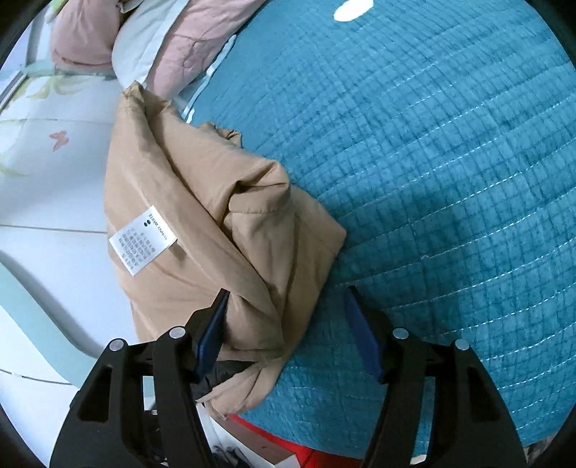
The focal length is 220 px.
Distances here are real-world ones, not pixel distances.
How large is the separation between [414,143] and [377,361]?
116 millimetres

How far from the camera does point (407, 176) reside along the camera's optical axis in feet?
0.37

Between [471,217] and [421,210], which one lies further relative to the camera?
[421,210]

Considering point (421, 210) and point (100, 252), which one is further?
point (100, 252)

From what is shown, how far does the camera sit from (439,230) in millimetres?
101

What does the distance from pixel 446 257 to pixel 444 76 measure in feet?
0.37

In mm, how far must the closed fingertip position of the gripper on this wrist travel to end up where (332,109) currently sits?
137

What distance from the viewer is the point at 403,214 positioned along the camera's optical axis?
0.12 metres

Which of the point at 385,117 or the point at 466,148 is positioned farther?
the point at 385,117

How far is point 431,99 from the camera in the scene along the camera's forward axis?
0.312ft

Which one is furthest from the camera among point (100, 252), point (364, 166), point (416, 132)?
point (100, 252)

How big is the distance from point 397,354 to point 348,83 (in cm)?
17.5

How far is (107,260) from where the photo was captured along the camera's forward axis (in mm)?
431

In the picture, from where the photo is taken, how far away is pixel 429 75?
92 mm

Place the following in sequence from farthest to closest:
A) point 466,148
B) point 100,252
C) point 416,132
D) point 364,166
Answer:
point 100,252 → point 364,166 → point 416,132 → point 466,148

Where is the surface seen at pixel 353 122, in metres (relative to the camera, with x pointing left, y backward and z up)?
(-0.046, -0.137, 0.078)

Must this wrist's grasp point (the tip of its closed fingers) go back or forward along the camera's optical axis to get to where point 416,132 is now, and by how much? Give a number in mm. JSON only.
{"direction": "back", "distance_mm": 23}

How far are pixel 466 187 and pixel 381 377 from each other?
3.99 inches

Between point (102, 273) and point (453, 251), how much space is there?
649 millimetres

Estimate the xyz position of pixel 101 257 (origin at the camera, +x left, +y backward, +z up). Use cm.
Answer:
(48.4, -42.2, -6.0)

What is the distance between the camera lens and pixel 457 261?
9.3cm

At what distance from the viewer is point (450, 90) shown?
0.279ft

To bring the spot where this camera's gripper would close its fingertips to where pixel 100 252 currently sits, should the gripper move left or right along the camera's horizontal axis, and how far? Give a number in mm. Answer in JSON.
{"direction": "left", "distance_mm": 492}

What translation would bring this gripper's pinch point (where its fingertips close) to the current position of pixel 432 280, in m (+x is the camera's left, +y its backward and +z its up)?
(-0.079, 0.027, 0.011)

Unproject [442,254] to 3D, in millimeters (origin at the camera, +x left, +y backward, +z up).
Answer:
(-84, -99, -11)

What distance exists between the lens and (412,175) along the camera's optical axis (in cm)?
11.1

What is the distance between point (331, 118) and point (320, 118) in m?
0.01
